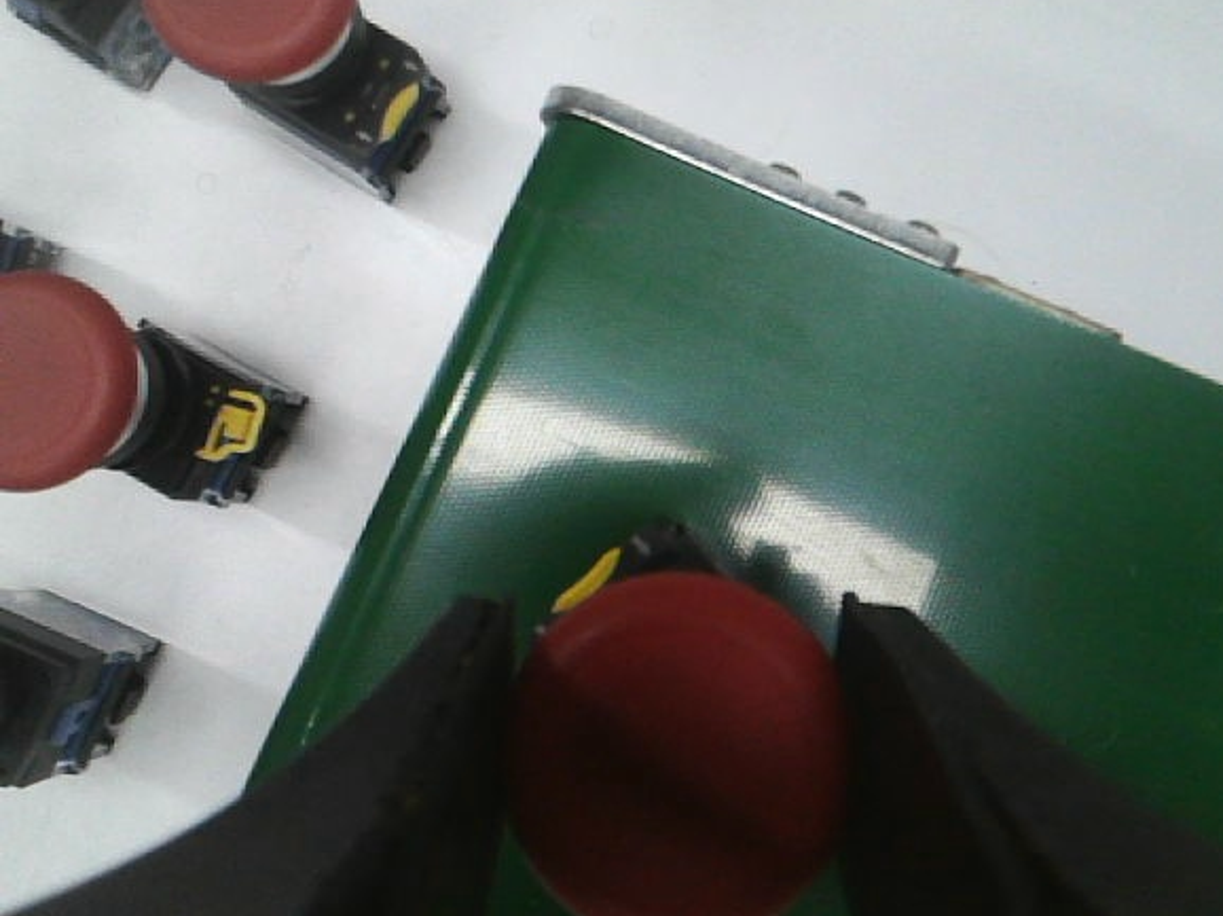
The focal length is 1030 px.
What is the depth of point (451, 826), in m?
0.090
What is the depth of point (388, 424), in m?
0.250
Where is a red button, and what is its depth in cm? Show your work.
Position in the image: (678, 768)
Endpoints: (508, 759), (845, 759)
Apparent size = 845 - 508 = 337 px
Actual size: about 3.6 cm
Depth = focal length * actual size / apparent size = 1030 * 3.6 / 337 = 11.0 cm
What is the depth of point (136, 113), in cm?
25.7
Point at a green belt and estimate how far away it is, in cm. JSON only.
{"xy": [997, 502], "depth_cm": 18.0}
